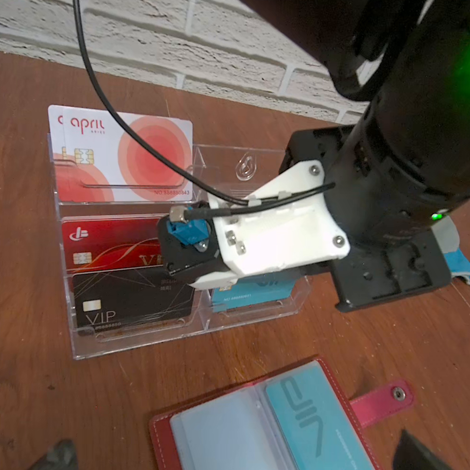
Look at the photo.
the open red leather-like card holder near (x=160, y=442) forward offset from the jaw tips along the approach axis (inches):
3
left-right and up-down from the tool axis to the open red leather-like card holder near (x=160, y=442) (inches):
2 left / 4 down
